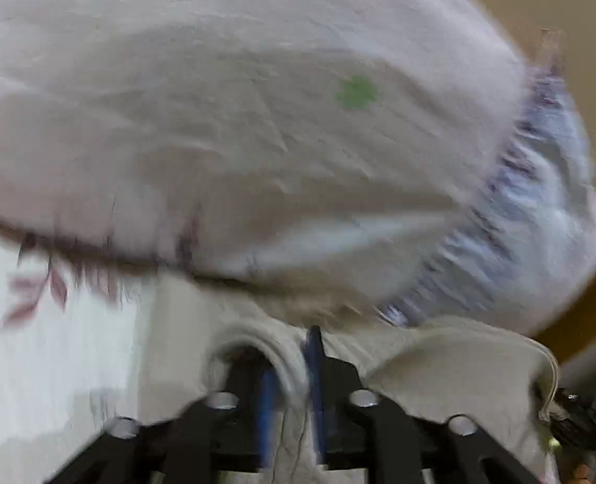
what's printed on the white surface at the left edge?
reddish leaf sprigs
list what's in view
big pale fabric item, blue-and-white patterned fabric, beige cloth, black gripper, white leaf-print surface
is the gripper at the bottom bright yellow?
No, it's mostly black.
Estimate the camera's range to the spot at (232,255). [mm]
257 millimetres
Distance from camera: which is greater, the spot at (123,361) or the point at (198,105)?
The spot at (123,361)
